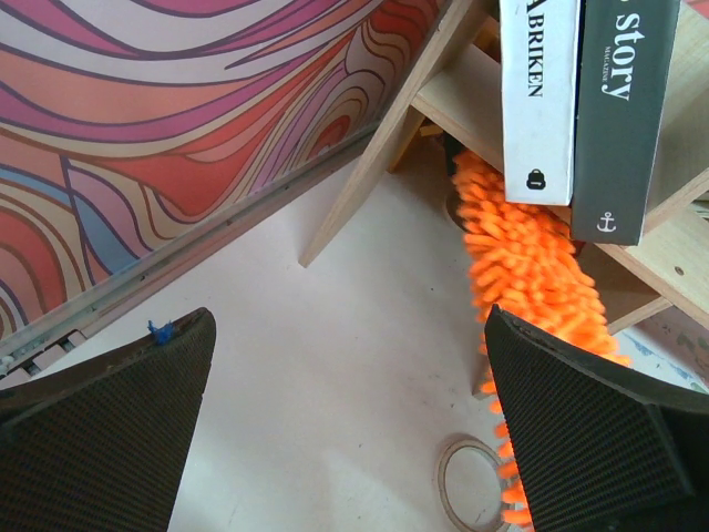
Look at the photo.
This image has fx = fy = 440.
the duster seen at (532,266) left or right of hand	Right
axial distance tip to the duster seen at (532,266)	11 centimeters
